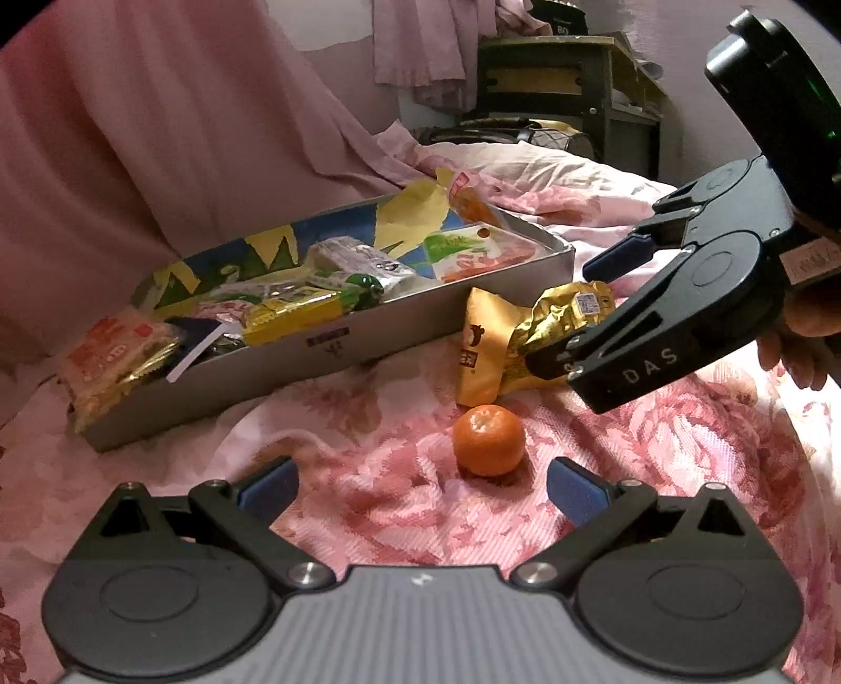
Operator: In a left-right flipped copy of this picture, which side would the small mandarin orange @ (489, 440) be on relative to the orange-red biscuit pack, right or left?
(1) left
(2) right
Robot: (1) left
Operator: If a text caption were centered exactly between the small mandarin orange @ (489, 440) and the orange-red biscuit pack, on which side of the caption would the orange-red biscuit pack be: right or left?
(1) left
(2) right
Robot: (1) left
